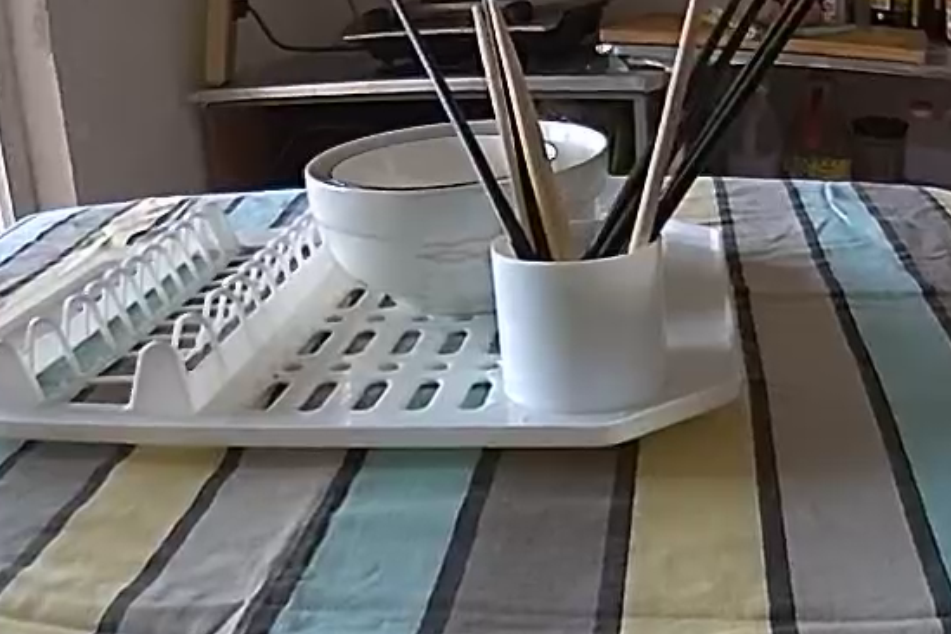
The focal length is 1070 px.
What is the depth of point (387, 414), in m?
0.416
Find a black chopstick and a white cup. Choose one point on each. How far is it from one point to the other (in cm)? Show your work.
Black chopstick: pixel (510, 220), depth: about 42.1 cm
White cup: pixel (577, 331), depth: about 38.9 cm
Difference across the image: about 5.3 cm
Depth difference = 42.1 - 38.9 = 3.2 cm
Distance = sqrt(difference across the image^2 + depth difference^2) = sqrt(5.3^2 + 3.2^2) = 6.2 cm
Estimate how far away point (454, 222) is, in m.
0.471
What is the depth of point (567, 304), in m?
0.384
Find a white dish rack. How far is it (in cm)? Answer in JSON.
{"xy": [58, 369], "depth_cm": 46.6}
